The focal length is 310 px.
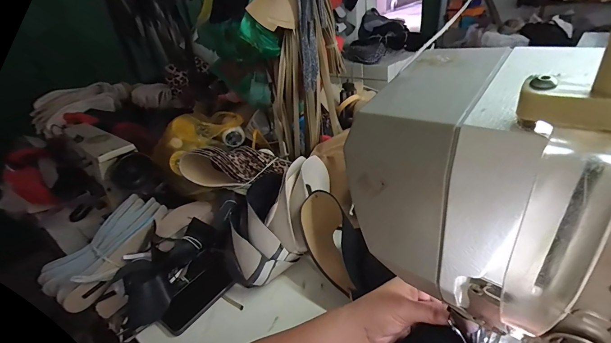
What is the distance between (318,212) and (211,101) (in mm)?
637

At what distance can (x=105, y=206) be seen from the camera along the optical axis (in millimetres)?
777

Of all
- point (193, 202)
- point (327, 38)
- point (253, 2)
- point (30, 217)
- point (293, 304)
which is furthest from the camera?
point (30, 217)

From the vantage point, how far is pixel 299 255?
59.7cm

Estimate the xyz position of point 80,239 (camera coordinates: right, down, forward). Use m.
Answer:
(-0.581, 0.175, 0.805)

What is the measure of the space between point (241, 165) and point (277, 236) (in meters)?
0.23

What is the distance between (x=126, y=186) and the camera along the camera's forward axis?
2.486ft

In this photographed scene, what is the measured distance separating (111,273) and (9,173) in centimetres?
53.8

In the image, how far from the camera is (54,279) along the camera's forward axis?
0.62 m

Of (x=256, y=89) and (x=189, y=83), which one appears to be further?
(x=189, y=83)

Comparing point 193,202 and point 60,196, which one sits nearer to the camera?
point 193,202

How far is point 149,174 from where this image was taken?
0.77 m

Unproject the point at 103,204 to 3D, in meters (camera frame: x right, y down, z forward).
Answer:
(-0.503, 0.081, 0.775)

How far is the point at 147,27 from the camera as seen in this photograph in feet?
3.68

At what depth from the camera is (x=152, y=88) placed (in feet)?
3.46

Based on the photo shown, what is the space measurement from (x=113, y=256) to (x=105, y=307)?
98 mm

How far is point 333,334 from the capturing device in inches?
13.63

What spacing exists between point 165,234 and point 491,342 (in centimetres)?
63.9

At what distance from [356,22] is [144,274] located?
5.388ft

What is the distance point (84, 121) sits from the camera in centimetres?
92.9

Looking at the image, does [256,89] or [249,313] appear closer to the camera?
[249,313]

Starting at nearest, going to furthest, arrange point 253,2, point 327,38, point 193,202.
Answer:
point 253,2 < point 327,38 < point 193,202

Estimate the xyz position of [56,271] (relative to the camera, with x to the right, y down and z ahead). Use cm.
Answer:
(-50.0, 20.0, 62.5)
